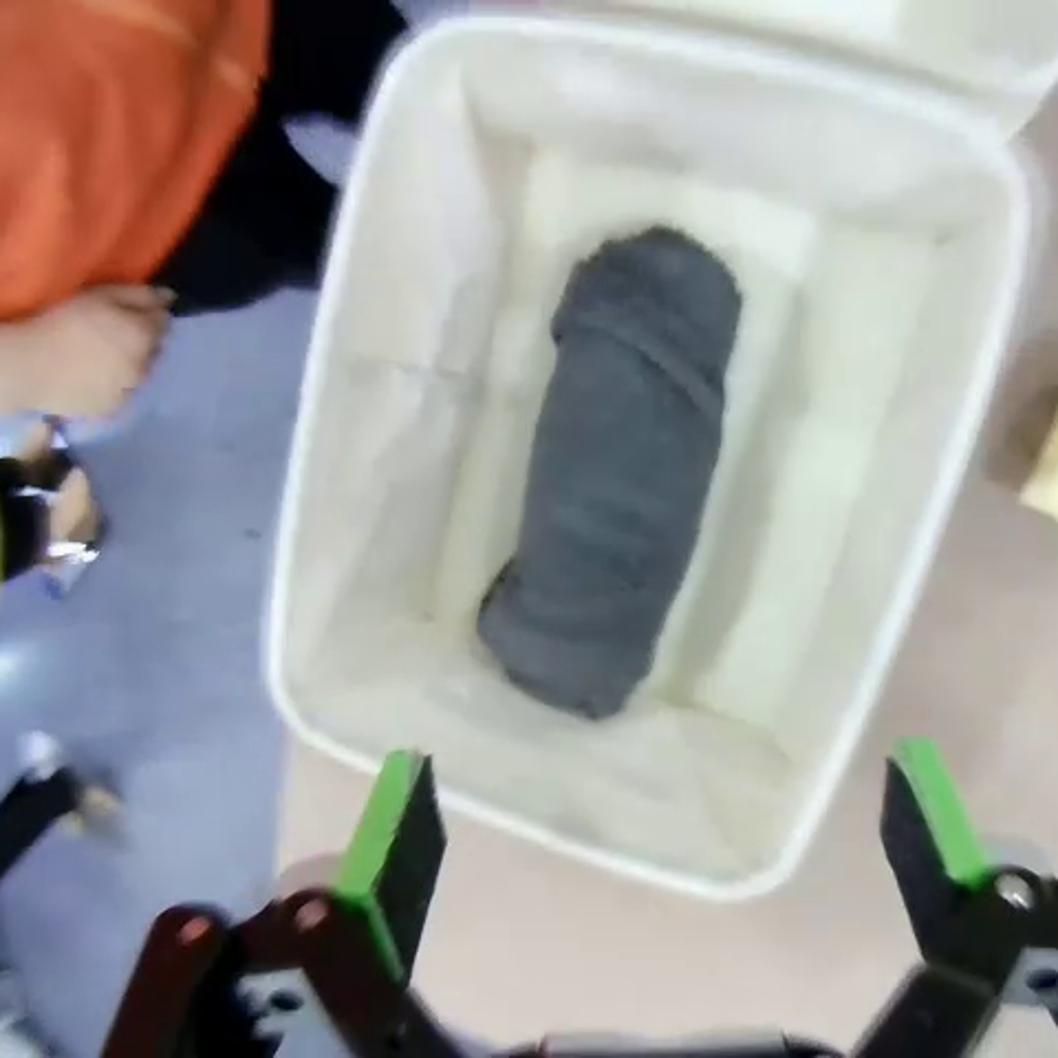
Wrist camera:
(1) Can you estimate how long the dark grey towel at column 646, row 318 is?
Solution: 8 in
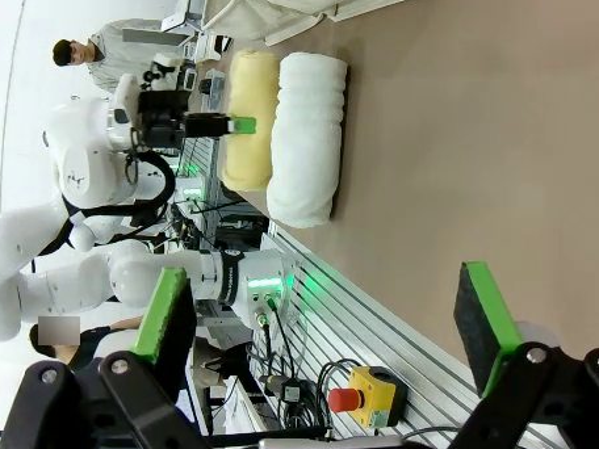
(2) Can you estimate how long the white towel at column 313, row 79 is?
Solution: 8 in
